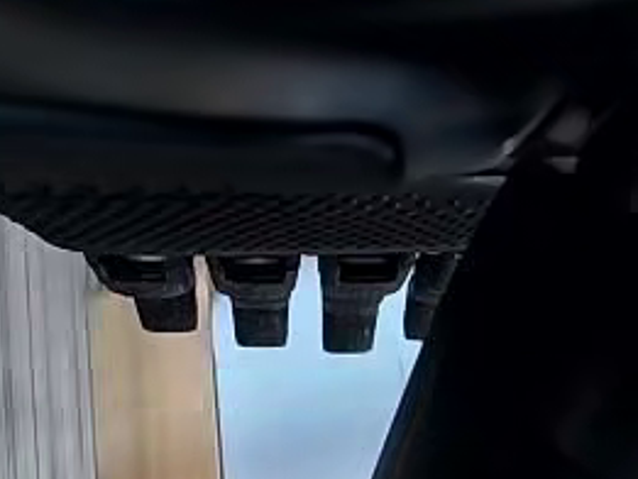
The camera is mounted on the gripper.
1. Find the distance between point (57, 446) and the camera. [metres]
It's about 0.816m away.
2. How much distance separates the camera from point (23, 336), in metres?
It's about 0.819m away.
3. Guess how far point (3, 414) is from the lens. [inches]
30.3in from the camera.
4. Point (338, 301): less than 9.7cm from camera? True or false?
False
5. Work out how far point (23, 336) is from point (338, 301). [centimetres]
It's about 75.6cm.
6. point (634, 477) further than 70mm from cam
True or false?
False
